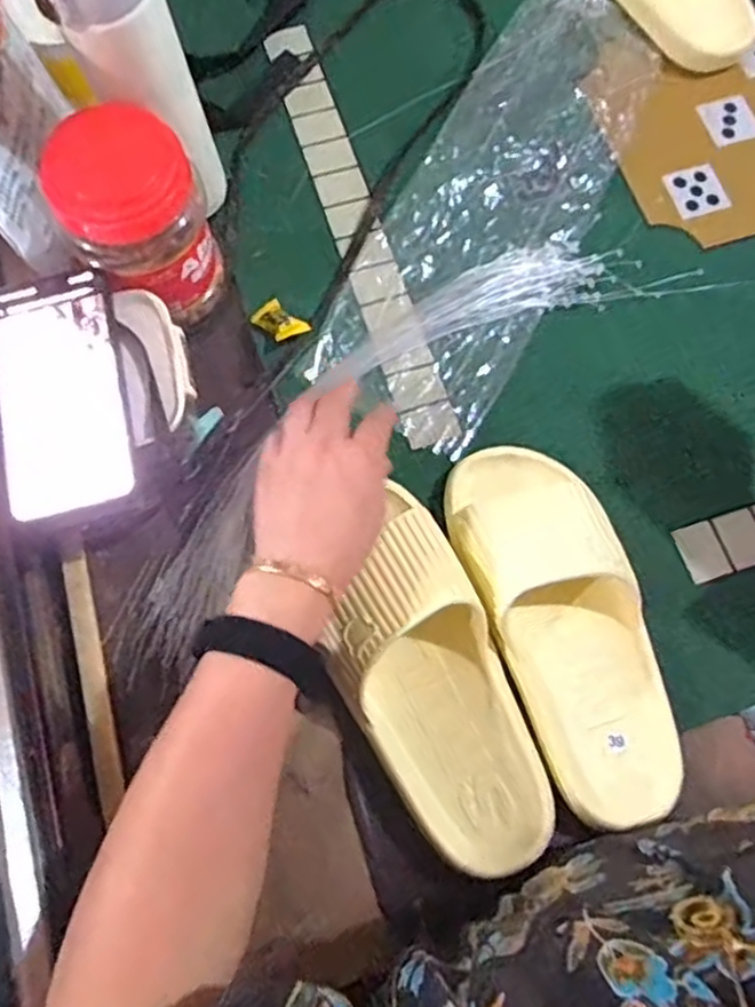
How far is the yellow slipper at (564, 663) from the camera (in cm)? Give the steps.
Opposite edges: (494, 447), (655, 821)
Actual size parallel to the image plane: about 25.6 cm
Size in the image = sqrt((655 - 494)^2 + (821 - 447)^2) = 407 px
Focal length: about 760 px
Distance from the camera = focal length * actual size / size in the image = 760 * 25.6 / 407 = 47.8 cm
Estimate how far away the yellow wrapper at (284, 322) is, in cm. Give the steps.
Opposite edges: (265, 303), (307, 334)
Actual size parallel to the image plane: about 3.8 cm
Size in the image = sqrt((307 - 265)^2 + (334 - 303)^2) = 52 px
Distance from the camera = focal length * actual size / size in the image = 760 * 3.8 / 52 = 55.5 cm
